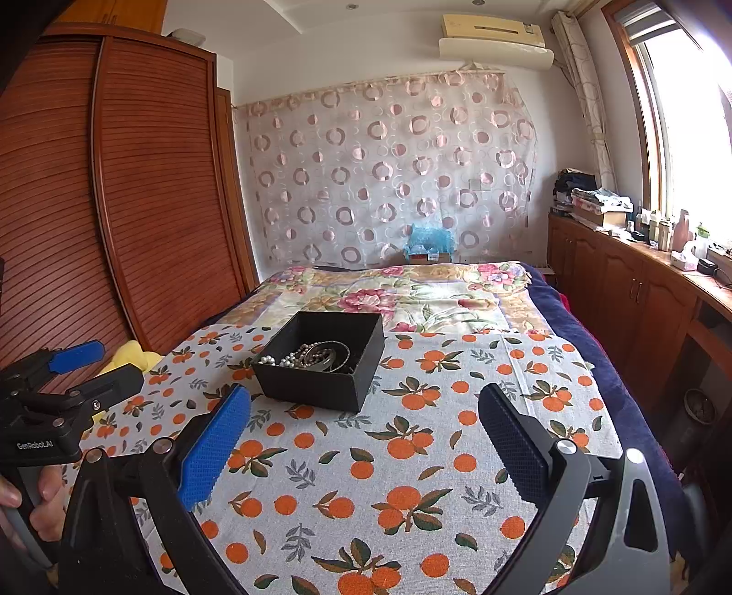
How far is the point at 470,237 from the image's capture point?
200.9 centimetres

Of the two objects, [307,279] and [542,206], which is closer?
[307,279]

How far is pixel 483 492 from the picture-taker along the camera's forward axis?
0.611ft

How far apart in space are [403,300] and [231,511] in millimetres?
1079

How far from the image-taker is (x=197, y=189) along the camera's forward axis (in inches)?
41.66

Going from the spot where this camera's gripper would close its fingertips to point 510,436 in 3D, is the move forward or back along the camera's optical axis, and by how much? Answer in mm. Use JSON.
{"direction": "back", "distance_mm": 53}

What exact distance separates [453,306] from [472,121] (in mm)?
1518

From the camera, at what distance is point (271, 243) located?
233.8 centimetres

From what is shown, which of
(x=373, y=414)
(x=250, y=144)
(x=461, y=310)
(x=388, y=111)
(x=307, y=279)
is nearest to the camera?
(x=373, y=414)

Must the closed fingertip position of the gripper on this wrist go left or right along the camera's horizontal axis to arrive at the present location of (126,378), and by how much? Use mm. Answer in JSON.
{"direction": "left", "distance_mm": 136}

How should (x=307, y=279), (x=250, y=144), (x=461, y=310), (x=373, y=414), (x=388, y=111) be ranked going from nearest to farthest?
(x=373, y=414) → (x=461, y=310) → (x=307, y=279) → (x=388, y=111) → (x=250, y=144)

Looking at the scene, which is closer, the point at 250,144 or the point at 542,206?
the point at 542,206

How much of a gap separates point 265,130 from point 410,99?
119.3 centimetres

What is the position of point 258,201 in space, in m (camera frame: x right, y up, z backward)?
(-0.912, 0.922, -2.188)

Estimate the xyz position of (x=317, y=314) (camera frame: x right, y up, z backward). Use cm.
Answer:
(-6.7, -0.8, -40.0)

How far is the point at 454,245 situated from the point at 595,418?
191.7 cm

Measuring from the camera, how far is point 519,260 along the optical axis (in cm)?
197.3

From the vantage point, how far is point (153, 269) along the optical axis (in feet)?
2.809

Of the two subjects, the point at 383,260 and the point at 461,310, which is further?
the point at 383,260

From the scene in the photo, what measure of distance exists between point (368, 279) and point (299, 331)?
1.063m

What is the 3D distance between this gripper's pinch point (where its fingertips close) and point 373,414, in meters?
0.181

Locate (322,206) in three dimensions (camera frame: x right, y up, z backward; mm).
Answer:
(-333, 811, -2128)

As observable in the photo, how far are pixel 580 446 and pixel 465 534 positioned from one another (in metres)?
0.147

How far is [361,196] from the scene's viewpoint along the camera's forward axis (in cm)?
204.1

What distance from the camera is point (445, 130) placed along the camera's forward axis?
5.576 feet

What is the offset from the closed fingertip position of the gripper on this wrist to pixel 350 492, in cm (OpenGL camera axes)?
(-1.3, -12.4, -7.9)

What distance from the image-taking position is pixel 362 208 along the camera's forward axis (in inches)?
82.15
